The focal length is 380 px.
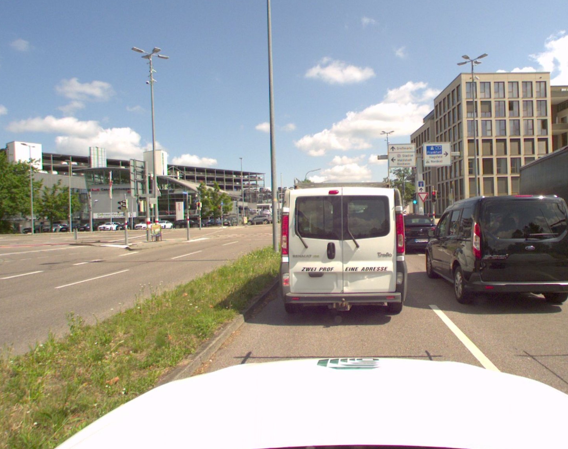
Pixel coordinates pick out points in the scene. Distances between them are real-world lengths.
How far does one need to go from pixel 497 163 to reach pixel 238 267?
227 ft

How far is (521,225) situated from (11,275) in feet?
49.7

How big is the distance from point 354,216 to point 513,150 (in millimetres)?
71473

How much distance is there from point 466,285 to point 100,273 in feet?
36.0

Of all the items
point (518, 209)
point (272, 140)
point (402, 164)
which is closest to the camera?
point (518, 209)

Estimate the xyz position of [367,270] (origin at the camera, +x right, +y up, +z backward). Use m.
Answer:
(1.20, -0.63, -5.21)

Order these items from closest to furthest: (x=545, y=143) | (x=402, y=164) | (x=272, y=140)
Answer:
(x=272, y=140), (x=402, y=164), (x=545, y=143)

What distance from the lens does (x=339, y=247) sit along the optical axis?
17.2 ft

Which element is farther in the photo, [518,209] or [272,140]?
[272,140]

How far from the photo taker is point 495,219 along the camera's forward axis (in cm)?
540

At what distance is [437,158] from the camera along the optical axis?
26921mm

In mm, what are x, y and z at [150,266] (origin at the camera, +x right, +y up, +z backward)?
(-4345, -1384, -13772)

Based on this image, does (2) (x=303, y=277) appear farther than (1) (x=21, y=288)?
No

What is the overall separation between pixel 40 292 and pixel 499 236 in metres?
9.82

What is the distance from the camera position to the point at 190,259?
15.4m

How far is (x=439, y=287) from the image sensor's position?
297 inches

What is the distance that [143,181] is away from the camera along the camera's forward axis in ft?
106

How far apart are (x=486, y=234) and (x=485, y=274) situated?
599mm

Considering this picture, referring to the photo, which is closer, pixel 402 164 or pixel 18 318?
pixel 18 318

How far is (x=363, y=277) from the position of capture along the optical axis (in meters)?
5.28

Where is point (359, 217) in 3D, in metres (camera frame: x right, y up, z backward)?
(1.55, 0.14, -7.43)

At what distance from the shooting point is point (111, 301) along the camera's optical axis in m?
7.78

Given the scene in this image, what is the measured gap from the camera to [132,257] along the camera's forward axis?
18.0m
